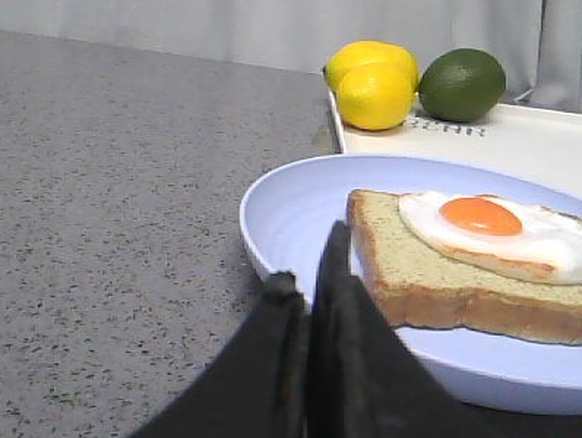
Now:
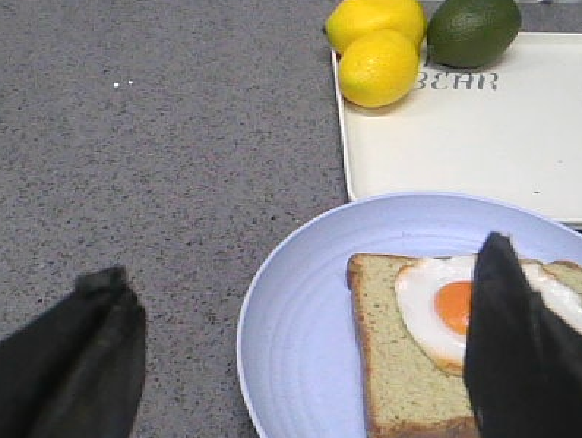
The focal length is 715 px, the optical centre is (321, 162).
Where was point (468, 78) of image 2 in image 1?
[457, 127]
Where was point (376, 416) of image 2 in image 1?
[383, 278]
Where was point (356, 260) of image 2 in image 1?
[357, 192]
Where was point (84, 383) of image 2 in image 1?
on the gripper
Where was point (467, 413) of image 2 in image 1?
[477, 286]
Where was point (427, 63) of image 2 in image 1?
[418, 114]
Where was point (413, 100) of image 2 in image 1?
[406, 132]
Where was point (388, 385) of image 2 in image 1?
[394, 263]
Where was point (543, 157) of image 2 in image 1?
[533, 177]
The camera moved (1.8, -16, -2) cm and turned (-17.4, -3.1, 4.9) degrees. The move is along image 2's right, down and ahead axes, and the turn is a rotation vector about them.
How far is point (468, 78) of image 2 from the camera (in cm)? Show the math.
In image 1: (457, 127)
Lens distortion: small
Corrected for the turn = (457, 127) rotated by (17.4, 3.1, -4.9) degrees = (495, -117)
Parallax in y = -117 - 78 = -195 px
Pixels from centre = -117 - 162 = -279 px
Depth = (focal length * move down - pixels from centre * move ahead) / parallax = (715 * (-16) - (-279) * (-2)) / (-195) = (-11440 - 558) / (-195) = -11998 / (-195) = 61.5 cm
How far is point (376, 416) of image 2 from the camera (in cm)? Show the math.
In image 1: (383, 278)
Lens distortion: small
Corrected for the turn = (383, 278) rotated by (17.4, 3.1, -4.9) degrees = (423, 52)
Parallax in y = 52 - 416 = -364 px
Pixels from centre = 52 - 162 = -110 px
Depth = (focal length * move down - pixels from centre * move ahead) / parallax = (715 * (-16) - (-110) * (-2)) / (-364) = (-11440 - 220) / (-364) = -11660 / (-364) = 32.0 cm
